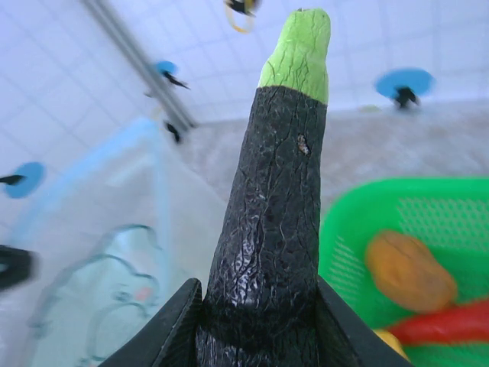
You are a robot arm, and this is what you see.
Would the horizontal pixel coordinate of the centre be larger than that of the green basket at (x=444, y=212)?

no

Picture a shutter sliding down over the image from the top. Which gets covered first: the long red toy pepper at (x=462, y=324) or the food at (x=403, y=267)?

the food

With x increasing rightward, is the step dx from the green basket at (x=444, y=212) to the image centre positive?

no

